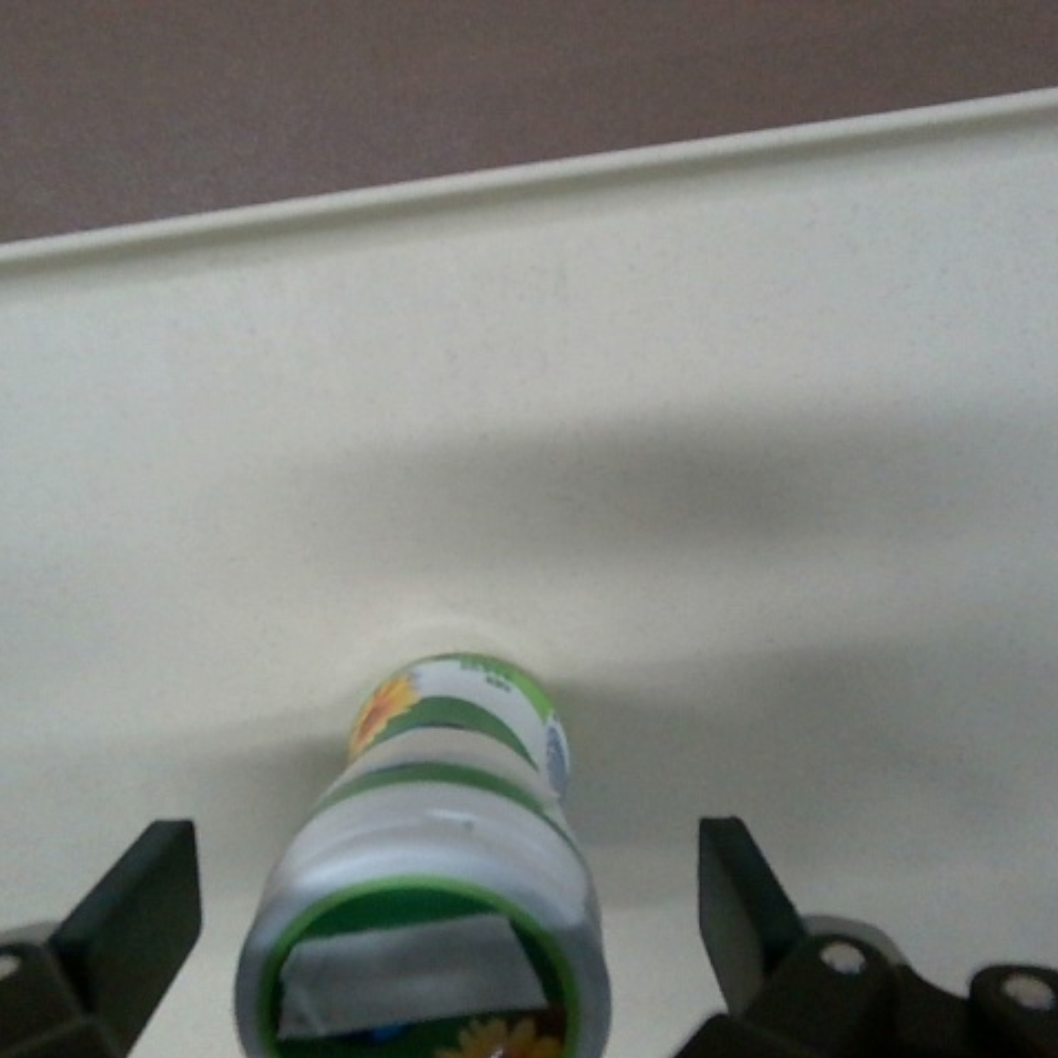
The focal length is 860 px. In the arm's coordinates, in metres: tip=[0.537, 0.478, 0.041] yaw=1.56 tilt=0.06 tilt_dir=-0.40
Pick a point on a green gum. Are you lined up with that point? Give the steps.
Green gum: pixel (443, 884)
Spot straight below the gripper: (452, 825)
Error right in the picture ≈ 0.003 m
Error up in the picture ≈ 0.013 m, after correcting for the viewing angle (in raw pixels, the point is below the landing spot)
Picture right, in the arm's axes = (cos(yaw), sin(yaw)) = (cos(1.56), sin(1.56)) = (0.011, 1.000)
Picture up, in the arm's axes = (-sin(yaw), cos(yaw)) = (-1.000, 0.011)
Move = error right × picture right + error up × picture up = 0.003 × (0.011, 1.000) + 0.013 × (-1.000, 0.011) = (-0.013, 0.003) m
New position = tip + move = (0.537, 0.478) + (-0.013, 0.003) = (0.524, 0.481) m
Distance to move = √((-0.013)² + 0.003²) = 0.013 m
Lined up (within 0.02 m)? 0.013 < 0.02, so yes
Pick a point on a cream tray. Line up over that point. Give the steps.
Cream tray: pixel (893, 443)
Spot straight below the gripper: (452, 825)
Error right in the picture ≈ 0.095 m
Error up in the picture ≈ 0.064 m
Picture right, in the arm's axes = (cos(yaw), sin(yaw)) = (cos(1.56), sin(1.56)) = (0.011, 1.000)
Picture up, in the arm's axes = (-sin(yaw), cos(yaw)) = (-1.000, 0.011)
Move = error right × picture right + error up × picture up = 0.095 × (0.011, 1.000) + 0.064 × (-1.000, 0.011) = (-0.063, 0.096) m
New position = tip + move = (0.537, 0.478) + (-0.063, 0.096) = (0.474, 0.574) m
Distance to move = √((-0.063)² + 0.096²) = 0.115 m
Already lined up (within 0.02 m)? 0.115 ≥ 0.02, so no
